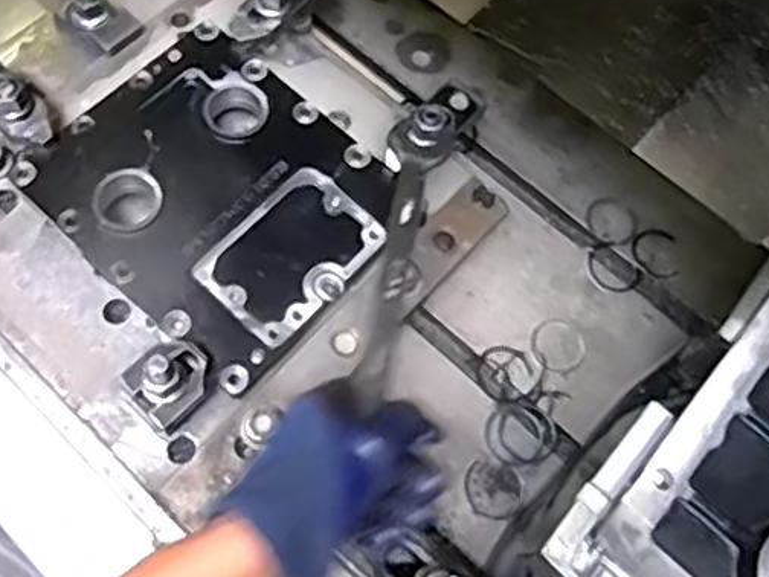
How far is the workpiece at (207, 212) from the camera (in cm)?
65.6
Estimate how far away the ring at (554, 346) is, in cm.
66.0
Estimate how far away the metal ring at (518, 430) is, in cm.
62.8
